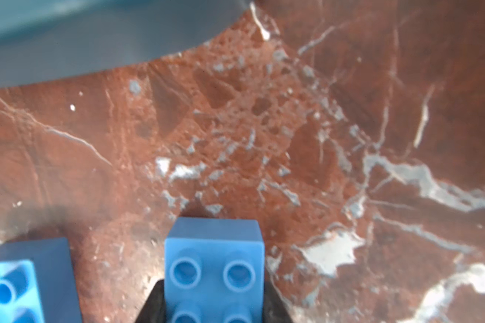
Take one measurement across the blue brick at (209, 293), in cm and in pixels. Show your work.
Physical span ≈ 3.1 cm
Edges: (164, 293), (262, 295)
Apparent span = √((262 − 164)² + (295 − 293)²) = 98 px
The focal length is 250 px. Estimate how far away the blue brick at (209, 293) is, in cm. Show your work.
Distance = focal length × physical span / apparent span = 250 × 3.1 / 98 = 7.9 cm
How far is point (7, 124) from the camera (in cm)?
10.4
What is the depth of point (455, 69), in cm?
8.4
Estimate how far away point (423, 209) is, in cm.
8.9
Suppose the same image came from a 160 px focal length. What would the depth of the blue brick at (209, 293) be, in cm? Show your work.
Distance = focal length × physical span / apparent span = 160 × 3.1 / 98 = 5.1 cm
